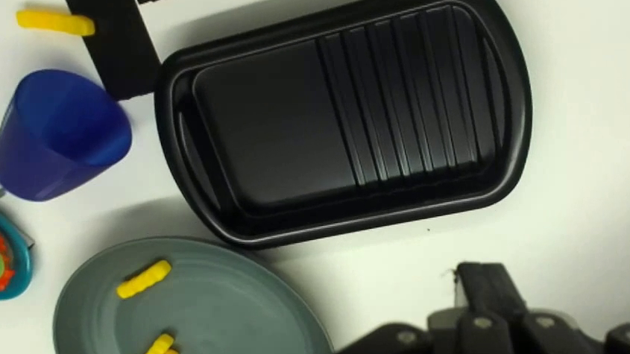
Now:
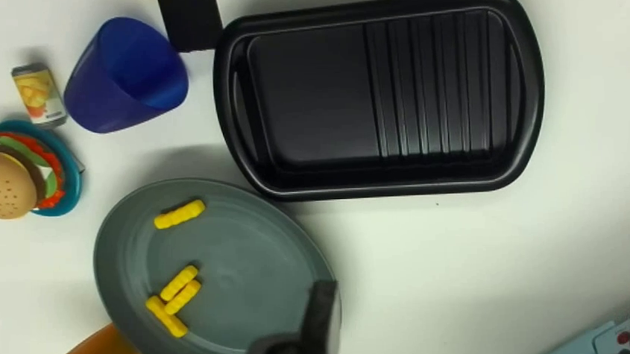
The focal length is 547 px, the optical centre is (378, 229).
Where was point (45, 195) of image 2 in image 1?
out of view
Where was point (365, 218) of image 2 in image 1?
[350, 256]
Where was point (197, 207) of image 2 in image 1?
[161, 269]
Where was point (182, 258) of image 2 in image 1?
[154, 328]
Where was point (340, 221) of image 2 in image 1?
[322, 264]
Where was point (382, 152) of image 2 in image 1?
[358, 179]
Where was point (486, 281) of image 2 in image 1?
hidden
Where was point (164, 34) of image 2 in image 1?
[98, 82]
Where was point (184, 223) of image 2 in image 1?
[150, 288]
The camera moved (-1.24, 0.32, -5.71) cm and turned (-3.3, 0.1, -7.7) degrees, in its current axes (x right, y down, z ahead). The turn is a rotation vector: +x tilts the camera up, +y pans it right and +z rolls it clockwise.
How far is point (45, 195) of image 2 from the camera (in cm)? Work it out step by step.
Match in image 1: out of view, so can't triangulate
Depth by eye ≈ 51.5 cm
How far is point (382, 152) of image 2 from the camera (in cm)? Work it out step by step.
Match in image 1: (358, 179)
Lens distortion: small
Corrected for the turn = (358, 179) rotated by (3.3, -0.1, 7.7) degrees = (366, 145)
Shift in x = 366 − 382 = -16 px
Pixels from centre = 366 − 378 = -12 px
Depth = (focal length × move right − pixels from centre × move ahead) ÷ shift = (547 × (-1.24) − (-12) × (-5.71)) ÷ (-16) = (-678.28 − 68.52) ÷ (-16) = -746.8 ÷ (-16) = 46.7 cm
